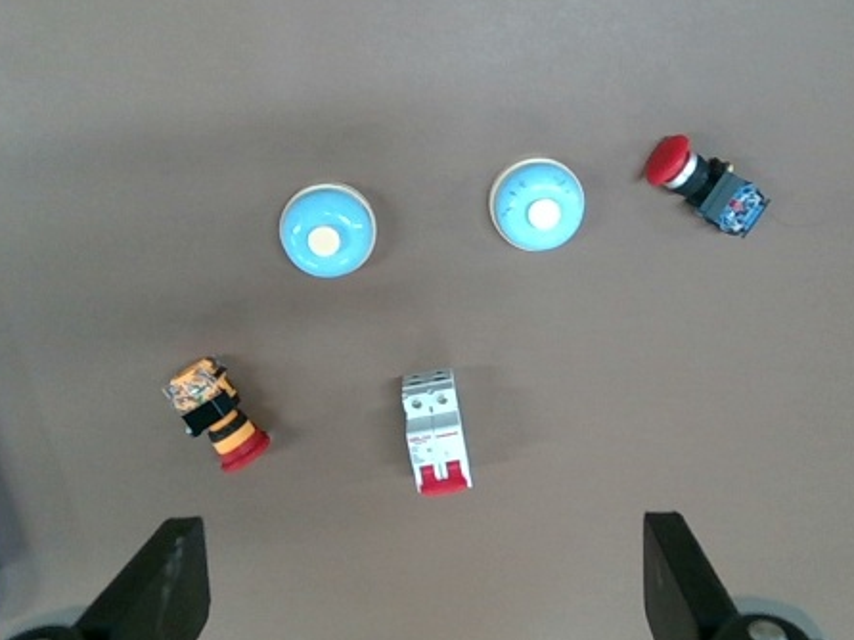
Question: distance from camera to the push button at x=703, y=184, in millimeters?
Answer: 491 millimeters.

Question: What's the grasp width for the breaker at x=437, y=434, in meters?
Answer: 0.036 meters.

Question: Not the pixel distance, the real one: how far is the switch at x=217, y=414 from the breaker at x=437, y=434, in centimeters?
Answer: 15.3 centimeters.

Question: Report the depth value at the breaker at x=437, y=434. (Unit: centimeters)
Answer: 48.3 centimeters.

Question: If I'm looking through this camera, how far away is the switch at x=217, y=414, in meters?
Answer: 0.505 meters.

